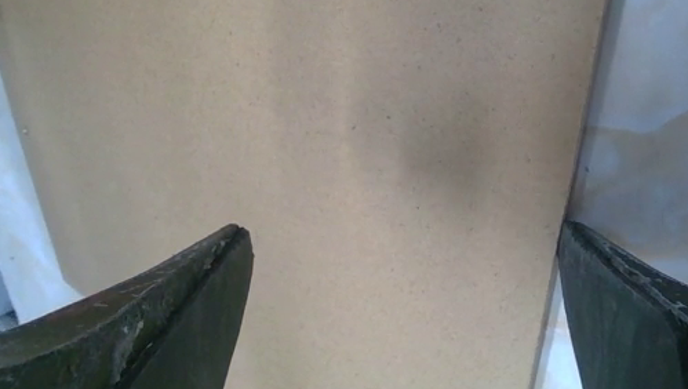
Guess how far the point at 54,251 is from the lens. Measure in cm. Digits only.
40
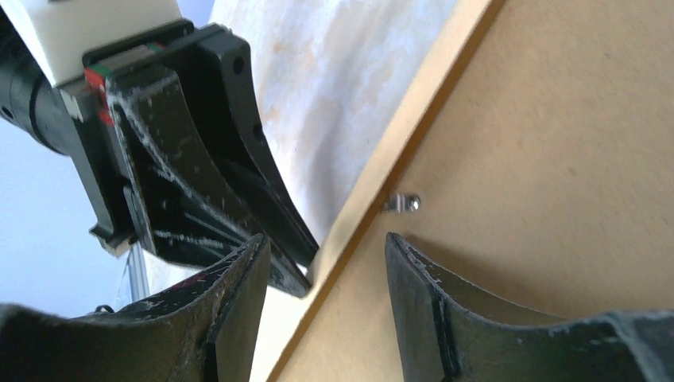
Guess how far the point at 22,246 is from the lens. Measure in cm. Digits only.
55
